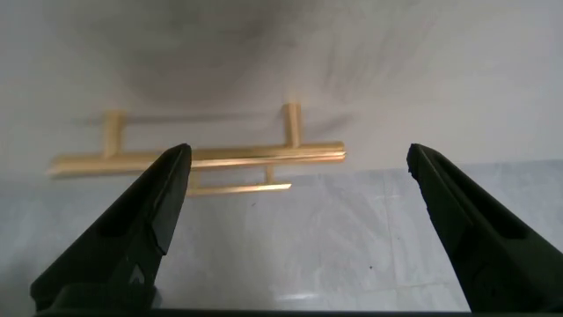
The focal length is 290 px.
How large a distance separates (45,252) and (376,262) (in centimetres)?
58.1

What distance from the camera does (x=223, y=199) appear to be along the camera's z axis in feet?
1.733

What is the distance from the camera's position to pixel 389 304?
20.21 inches

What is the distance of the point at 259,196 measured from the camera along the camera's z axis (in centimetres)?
53.5

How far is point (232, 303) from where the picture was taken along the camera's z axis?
501 mm

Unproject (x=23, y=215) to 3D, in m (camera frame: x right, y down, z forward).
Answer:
(-0.448, 0.100, 0.500)

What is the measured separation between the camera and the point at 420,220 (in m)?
0.551

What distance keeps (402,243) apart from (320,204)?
170mm

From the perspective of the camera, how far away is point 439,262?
21.18 inches

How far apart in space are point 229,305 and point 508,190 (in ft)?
1.921

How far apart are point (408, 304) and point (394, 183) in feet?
0.716

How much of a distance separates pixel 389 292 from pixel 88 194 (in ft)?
1.858

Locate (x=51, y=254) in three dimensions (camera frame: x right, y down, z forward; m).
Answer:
(-0.392, 0.164, 0.490)

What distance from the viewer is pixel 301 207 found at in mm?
539

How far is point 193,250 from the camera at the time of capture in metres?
0.510

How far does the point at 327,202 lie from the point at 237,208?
0.169 meters

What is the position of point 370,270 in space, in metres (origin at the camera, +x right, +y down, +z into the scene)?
(0.165, 0.206, 0.527)

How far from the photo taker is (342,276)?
20.50 inches
